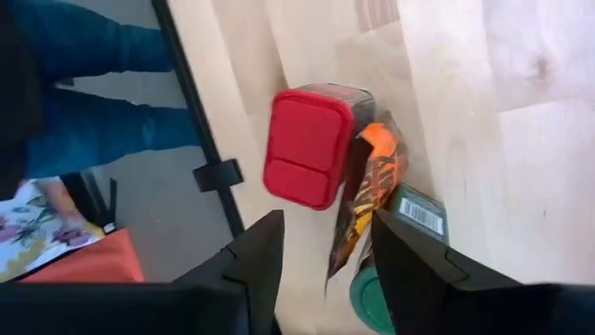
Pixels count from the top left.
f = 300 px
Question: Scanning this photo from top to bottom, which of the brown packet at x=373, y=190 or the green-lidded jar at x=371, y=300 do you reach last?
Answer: the green-lidded jar

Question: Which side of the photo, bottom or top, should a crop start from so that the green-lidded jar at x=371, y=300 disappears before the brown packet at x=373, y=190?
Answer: bottom

